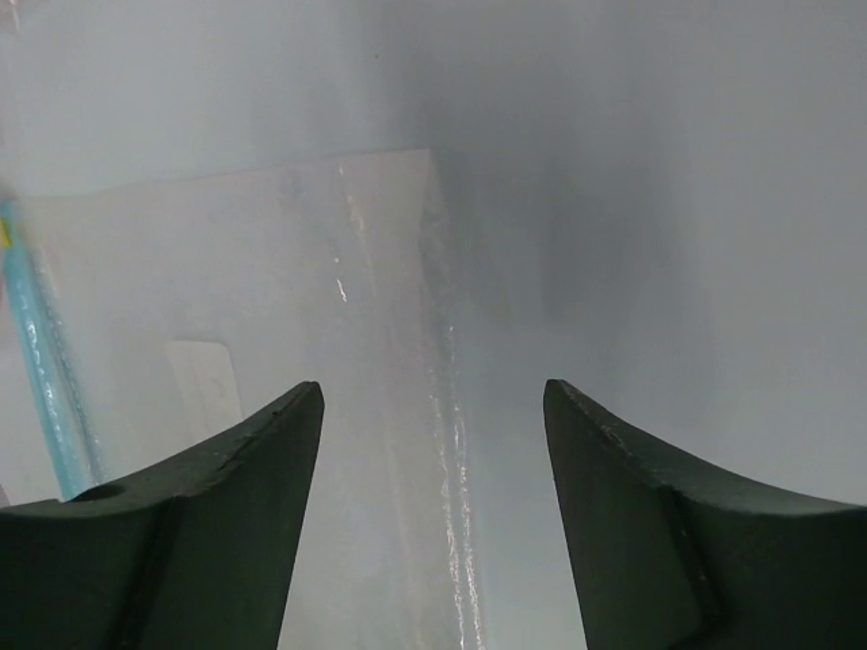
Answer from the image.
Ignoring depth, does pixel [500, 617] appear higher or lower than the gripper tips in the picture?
Lower.
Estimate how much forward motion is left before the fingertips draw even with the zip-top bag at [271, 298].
Approximately 6.2 centimetres.
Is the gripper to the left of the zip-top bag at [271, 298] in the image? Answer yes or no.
No.
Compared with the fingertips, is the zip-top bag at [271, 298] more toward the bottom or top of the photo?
Top.
